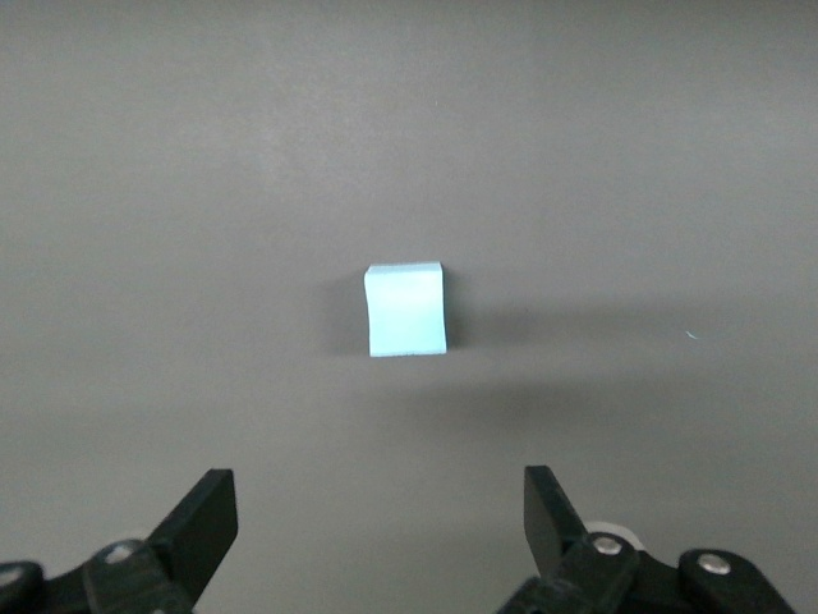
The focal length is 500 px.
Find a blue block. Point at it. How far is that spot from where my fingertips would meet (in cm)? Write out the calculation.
Where the fingertips would meet: at (381, 499), depth: about 16.4 cm
Blue block: at (404, 293), depth: about 35.4 cm
Forward = object depth - fingertip depth = 35.4 - 16.4 = 19.0 cm
Right of the fingertips: about 0.4 cm
Down from the fingertips: about -7.6 cm
Distance = sqrt(forward^2 + right^2 + down^2) = sqrt(19.0^2 + 0.4^2 + (-7.6)^2) = 20.5 cm
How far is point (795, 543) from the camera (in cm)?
44.7
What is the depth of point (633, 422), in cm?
42.8
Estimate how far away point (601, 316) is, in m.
0.411
